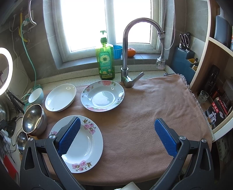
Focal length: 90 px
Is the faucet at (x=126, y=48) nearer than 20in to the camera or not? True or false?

true

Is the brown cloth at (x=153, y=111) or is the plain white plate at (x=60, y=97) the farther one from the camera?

plain white plate

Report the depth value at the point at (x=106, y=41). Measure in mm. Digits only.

389

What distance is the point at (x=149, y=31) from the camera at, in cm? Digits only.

57.1

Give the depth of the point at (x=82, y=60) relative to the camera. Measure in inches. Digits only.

22.4

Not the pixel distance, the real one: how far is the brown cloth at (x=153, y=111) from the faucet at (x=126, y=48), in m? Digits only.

0.275

